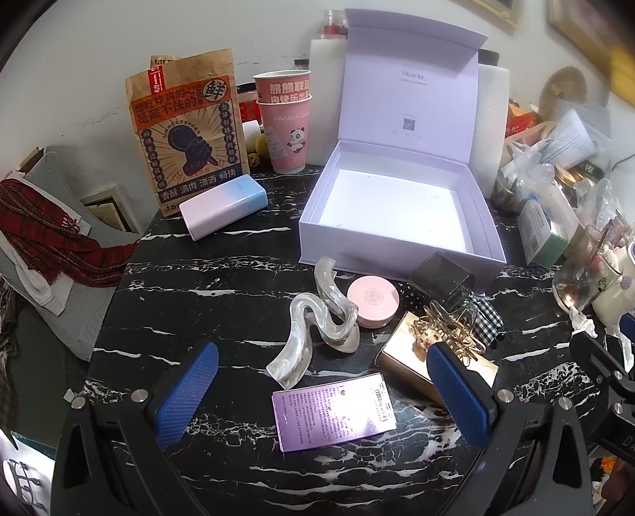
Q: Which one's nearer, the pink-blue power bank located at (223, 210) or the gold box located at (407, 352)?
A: gold box
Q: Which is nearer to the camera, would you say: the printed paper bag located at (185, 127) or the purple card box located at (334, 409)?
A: purple card box
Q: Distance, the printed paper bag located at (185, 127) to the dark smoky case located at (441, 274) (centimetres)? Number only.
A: 35.7
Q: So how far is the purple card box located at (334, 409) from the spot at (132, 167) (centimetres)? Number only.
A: 90.2
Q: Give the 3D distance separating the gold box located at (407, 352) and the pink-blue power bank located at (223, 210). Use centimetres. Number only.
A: 27.3
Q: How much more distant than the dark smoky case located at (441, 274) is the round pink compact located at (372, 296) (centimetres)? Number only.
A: 3.4
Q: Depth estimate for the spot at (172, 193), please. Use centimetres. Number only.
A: 32.9
